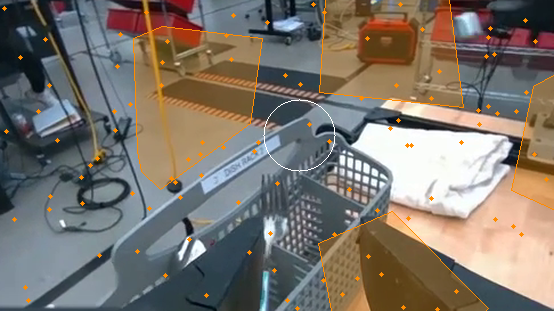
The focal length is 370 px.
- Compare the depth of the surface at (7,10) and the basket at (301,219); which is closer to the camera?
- The basket at (301,219)
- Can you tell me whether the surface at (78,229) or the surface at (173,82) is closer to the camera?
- The surface at (78,229)
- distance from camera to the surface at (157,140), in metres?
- Approx. 2.51 m
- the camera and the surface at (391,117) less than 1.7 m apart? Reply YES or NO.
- YES
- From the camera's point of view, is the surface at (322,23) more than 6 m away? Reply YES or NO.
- NO
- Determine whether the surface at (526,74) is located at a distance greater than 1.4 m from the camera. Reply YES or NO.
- YES
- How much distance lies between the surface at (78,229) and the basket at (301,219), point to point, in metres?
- Approx. 1.72 m
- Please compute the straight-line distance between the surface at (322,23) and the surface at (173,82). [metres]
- Approx. 1.75 m
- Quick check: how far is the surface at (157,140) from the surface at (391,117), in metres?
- Approx. 2.02 m
